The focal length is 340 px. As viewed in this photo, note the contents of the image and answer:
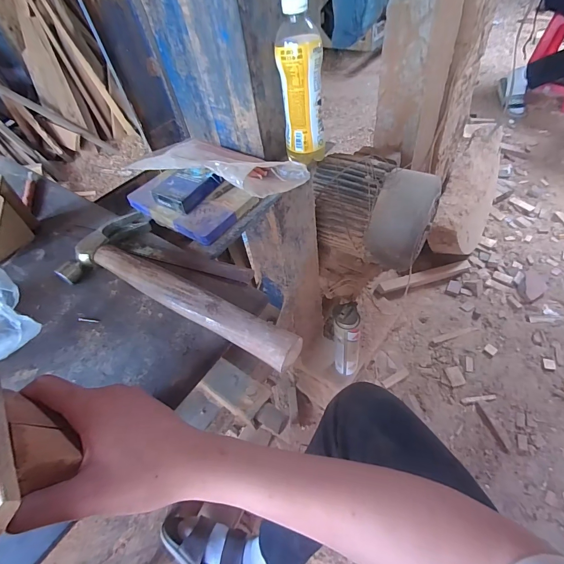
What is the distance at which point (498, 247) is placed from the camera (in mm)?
1404

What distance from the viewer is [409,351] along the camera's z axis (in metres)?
1.155

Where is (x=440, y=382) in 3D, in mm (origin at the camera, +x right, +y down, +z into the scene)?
(501, 318, 1082)

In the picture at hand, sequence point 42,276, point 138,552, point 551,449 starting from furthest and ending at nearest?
point 551,449, point 138,552, point 42,276

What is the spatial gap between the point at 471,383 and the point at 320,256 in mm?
634

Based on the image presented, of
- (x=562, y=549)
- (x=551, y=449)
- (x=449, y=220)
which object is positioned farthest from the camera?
(x=449, y=220)

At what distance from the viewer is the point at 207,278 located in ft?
1.326

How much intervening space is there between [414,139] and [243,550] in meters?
1.061

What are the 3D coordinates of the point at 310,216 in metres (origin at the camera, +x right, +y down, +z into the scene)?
(0.060, -0.138, 0.720)

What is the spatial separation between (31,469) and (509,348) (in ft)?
4.217

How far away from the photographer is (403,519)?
25.1 cm

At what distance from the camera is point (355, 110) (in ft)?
8.423

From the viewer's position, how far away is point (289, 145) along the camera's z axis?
52.6cm

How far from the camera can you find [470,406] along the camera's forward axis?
1030mm

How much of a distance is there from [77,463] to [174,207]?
0.327 m

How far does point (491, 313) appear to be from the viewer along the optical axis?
1204 millimetres

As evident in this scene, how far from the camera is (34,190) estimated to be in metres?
0.586

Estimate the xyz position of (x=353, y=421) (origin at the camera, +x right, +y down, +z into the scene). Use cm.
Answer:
(11.1, 21.7, 53.3)

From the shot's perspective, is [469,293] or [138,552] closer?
[138,552]

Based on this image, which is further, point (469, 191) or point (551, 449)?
point (469, 191)

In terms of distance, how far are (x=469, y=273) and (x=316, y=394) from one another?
0.773 meters

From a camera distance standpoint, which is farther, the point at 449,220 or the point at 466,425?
the point at 449,220

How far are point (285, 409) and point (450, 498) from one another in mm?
885
